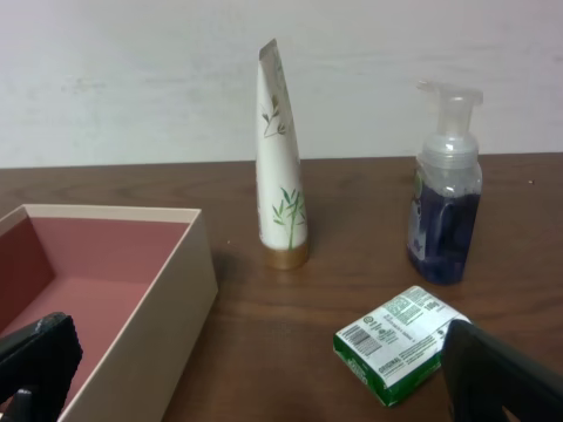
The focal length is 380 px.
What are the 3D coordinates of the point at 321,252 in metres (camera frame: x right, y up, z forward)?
(0.042, -0.044, 0.405)

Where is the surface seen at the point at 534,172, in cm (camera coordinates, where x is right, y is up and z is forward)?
(33.2, 5.0, 52.2)

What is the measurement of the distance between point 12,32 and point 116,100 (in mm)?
186

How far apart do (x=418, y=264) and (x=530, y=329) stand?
97 millimetres

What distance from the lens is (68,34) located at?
55.1 cm

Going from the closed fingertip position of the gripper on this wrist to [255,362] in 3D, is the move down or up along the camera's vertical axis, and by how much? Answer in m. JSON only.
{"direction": "down", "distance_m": 0.082}

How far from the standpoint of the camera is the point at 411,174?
21.44 inches

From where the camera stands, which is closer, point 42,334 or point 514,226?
point 42,334

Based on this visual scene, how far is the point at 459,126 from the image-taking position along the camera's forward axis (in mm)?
303

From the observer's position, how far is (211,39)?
534 millimetres

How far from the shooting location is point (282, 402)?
26.2cm

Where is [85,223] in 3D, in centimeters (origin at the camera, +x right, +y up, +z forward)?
(-18.2, -1.1, 34.0)

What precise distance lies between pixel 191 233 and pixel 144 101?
15.16 inches

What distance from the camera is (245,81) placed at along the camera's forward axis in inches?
22.08

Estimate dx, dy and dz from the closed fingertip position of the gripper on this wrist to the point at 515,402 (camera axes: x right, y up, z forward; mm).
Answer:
(49, 0, -23)

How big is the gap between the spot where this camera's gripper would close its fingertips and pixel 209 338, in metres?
0.237

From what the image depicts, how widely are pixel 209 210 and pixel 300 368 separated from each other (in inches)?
10.56

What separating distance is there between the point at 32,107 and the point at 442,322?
2.270 ft

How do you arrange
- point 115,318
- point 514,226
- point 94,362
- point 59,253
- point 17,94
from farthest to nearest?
point 17,94
point 514,226
point 59,253
point 115,318
point 94,362

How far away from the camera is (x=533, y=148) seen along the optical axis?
57.2 cm

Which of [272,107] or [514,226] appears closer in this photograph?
[272,107]

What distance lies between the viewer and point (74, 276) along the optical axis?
1.269ft

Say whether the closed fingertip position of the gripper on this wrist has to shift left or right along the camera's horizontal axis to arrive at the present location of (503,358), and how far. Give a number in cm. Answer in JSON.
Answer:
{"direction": "right", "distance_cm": 5.0}

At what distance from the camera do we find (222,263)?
0.399 metres

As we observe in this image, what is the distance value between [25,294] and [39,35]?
1.400 feet

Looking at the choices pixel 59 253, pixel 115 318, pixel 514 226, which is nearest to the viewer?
pixel 115 318
